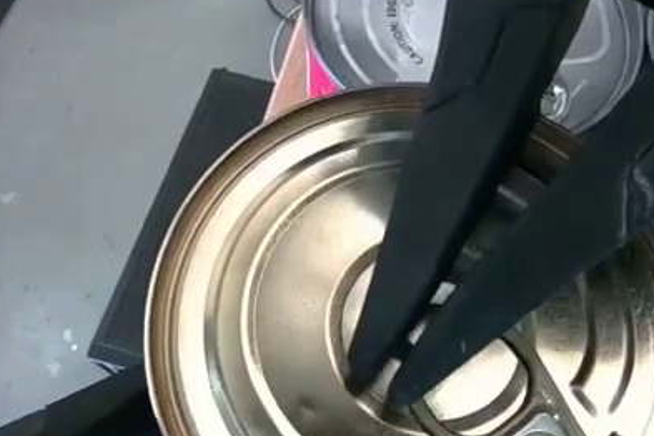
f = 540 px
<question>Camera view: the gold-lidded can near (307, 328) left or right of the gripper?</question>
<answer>Left, no doubt.</answer>
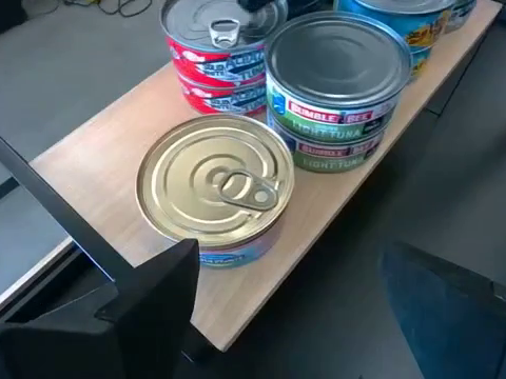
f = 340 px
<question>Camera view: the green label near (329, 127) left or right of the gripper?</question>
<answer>Right, no doubt.</answer>
